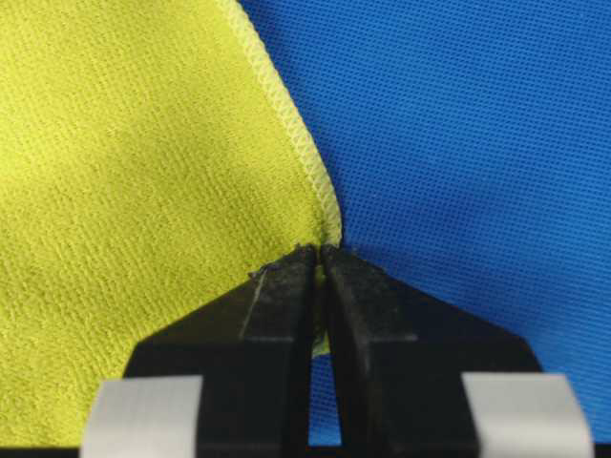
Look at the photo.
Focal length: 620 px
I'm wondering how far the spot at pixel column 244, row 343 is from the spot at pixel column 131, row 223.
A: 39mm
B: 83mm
B
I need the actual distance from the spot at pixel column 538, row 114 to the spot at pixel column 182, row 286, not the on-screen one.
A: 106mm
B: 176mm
A
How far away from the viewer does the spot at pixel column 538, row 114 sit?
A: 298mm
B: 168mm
B
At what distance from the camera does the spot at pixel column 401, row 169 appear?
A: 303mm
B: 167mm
B
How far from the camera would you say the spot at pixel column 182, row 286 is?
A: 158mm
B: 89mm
A
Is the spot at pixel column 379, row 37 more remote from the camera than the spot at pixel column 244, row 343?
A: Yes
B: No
A
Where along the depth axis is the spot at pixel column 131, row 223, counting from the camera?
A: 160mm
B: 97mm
A
